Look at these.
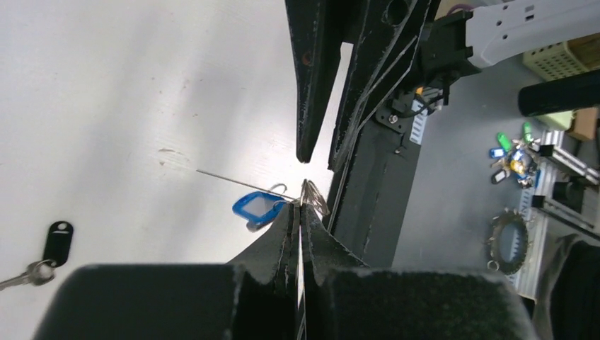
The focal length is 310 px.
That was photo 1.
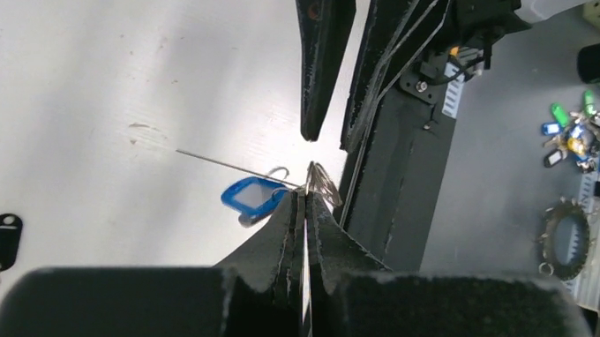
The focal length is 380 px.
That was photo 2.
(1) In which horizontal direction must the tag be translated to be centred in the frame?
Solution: right
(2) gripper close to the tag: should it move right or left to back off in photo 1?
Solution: right
